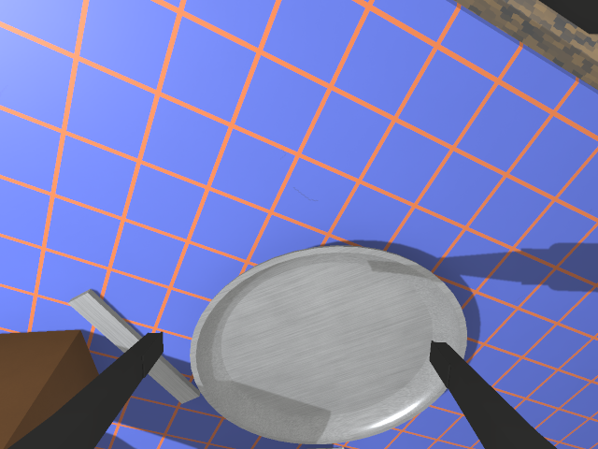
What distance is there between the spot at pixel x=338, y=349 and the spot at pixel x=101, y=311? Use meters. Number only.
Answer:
0.166
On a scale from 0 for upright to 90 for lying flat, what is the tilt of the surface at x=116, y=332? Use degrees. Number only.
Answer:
90
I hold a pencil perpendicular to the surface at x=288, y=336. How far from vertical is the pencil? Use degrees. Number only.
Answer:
0
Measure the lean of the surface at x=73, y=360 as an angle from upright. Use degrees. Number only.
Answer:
0
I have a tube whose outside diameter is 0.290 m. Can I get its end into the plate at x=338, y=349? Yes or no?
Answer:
no
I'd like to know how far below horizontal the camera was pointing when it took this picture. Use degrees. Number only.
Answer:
61
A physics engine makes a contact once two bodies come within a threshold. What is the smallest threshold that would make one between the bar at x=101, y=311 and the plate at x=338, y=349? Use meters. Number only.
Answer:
0.016
